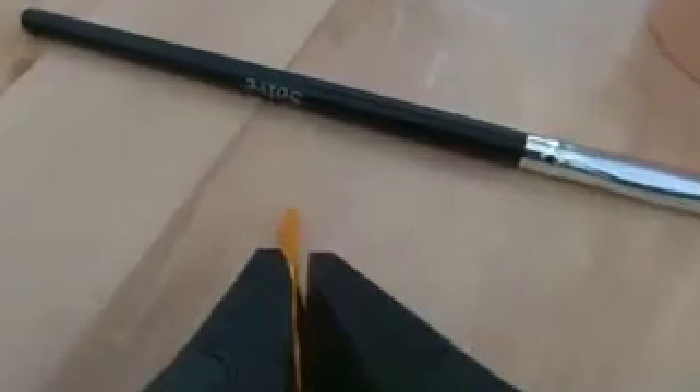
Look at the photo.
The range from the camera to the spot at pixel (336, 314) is 85 millimetres.
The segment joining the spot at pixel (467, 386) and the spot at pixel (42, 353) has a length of 56 millimetres.
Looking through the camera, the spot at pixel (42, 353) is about 89 millimetres away.
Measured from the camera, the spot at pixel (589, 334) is 104 millimetres away.
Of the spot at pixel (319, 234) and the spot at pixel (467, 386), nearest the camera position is the spot at pixel (467, 386).
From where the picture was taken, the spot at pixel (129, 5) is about 135 millimetres away.
